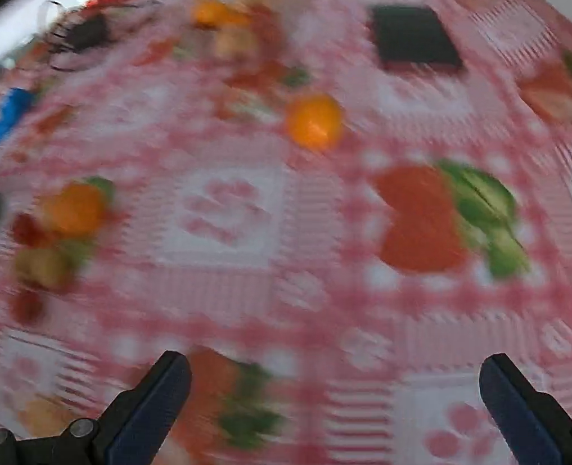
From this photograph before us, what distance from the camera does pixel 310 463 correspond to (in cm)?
11.7

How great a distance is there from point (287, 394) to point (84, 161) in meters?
0.242

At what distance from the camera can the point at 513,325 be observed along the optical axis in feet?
0.434

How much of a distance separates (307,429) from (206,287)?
0.274ft

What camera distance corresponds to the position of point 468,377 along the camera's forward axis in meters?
0.125

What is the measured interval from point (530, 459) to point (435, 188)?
0.503ft

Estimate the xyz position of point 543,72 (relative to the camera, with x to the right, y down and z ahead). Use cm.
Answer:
(22.0, -14.9, 22.0)

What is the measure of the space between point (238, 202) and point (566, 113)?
252mm

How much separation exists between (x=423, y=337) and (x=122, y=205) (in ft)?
0.643

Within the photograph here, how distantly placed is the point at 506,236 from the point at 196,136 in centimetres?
21.1

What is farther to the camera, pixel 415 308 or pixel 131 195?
pixel 131 195

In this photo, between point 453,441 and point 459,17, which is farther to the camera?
point 459,17

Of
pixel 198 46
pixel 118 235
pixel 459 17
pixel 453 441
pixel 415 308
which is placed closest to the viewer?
pixel 453 441

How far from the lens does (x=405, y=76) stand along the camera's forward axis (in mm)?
249

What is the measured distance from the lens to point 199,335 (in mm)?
155

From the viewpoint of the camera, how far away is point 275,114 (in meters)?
0.237

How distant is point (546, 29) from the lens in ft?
0.722

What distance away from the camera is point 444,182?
7.23 inches

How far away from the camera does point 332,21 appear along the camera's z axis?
0.328 m

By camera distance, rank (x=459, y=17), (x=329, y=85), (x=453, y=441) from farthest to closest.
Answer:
(x=459, y=17)
(x=329, y=85)
(x=453, y=441)

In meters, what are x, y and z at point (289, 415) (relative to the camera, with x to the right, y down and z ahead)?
(0.000, 0.076, 0.130)

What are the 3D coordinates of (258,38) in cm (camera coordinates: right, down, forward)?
(-2.8, -16.6, 26.4)

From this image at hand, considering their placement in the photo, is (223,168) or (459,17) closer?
(223,168)
